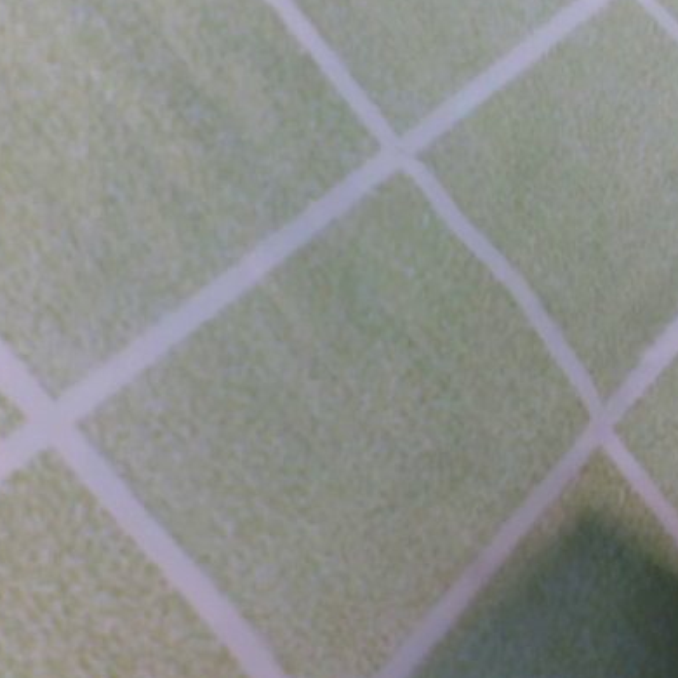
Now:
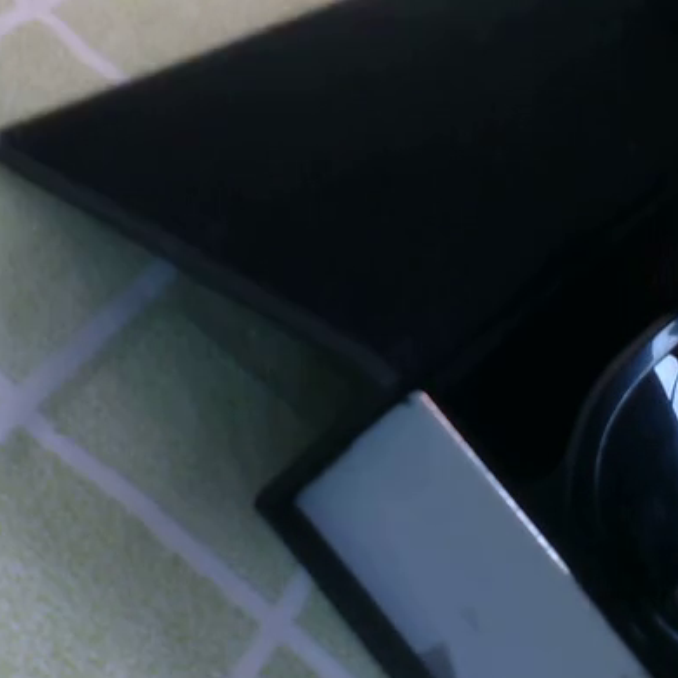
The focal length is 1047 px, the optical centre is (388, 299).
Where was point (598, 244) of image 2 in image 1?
out of view
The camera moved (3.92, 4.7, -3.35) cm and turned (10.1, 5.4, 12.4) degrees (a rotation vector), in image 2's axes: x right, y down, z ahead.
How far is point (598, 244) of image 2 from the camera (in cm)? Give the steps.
Same point in image 1: out of view, so can't triangulate
Estimated depth ≈ 15.0 cm
